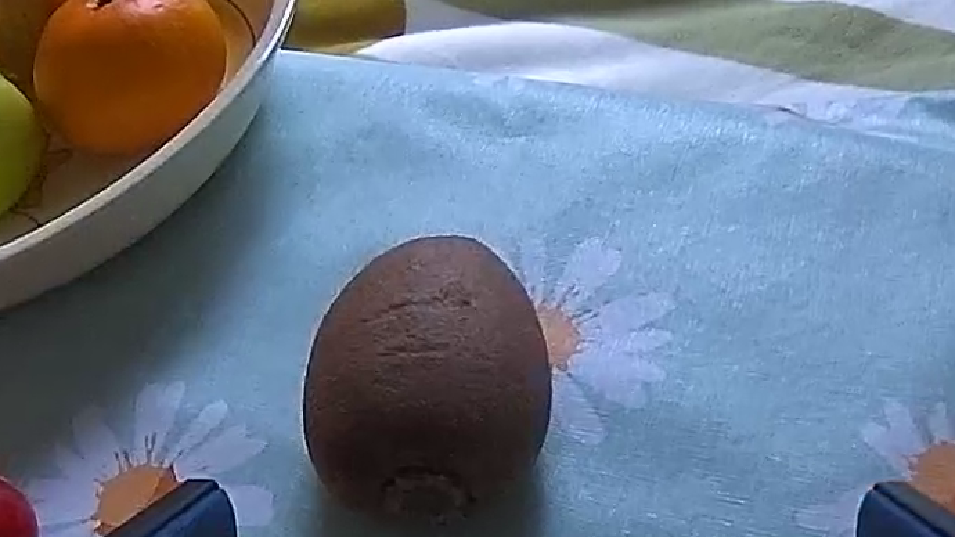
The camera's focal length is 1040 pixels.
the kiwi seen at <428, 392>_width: 4.8 cm
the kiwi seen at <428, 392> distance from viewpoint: 18.6 cm
